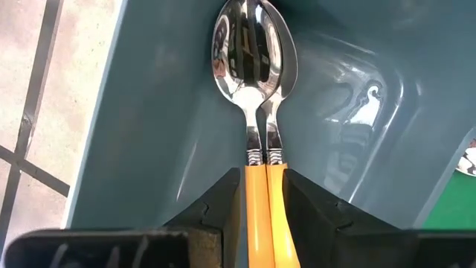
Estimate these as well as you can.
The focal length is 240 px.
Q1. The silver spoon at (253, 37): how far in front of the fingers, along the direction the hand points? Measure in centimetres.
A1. 4.0 cm

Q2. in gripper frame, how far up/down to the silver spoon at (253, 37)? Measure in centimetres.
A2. up by 6.1 cm

